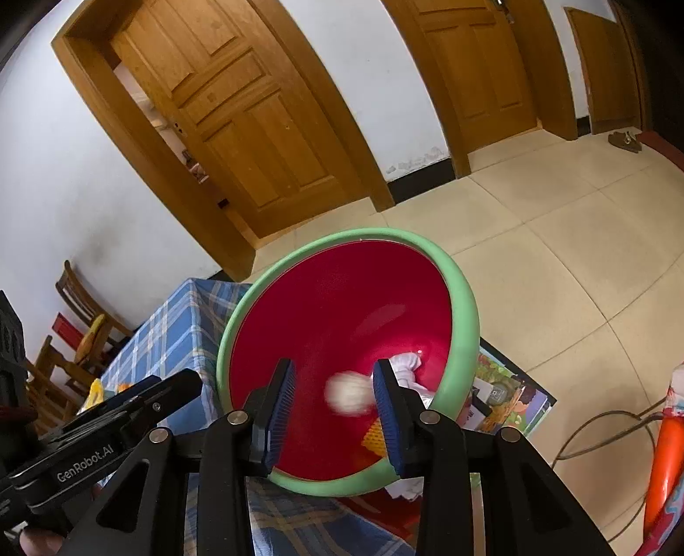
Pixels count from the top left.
the surface at (236,170) distance from lens: 55.6 inches
the surface at (524,181) distance from lens: 39.6 inches
the surface at (534,398) distance from lens: 11.3 inches
the surface at (238,148) distance from lens: 51.7 inches
the surface at (443,185) distance from lens: 49.2 inches
the surface at (370,332) distance from lens: 15.2 inches
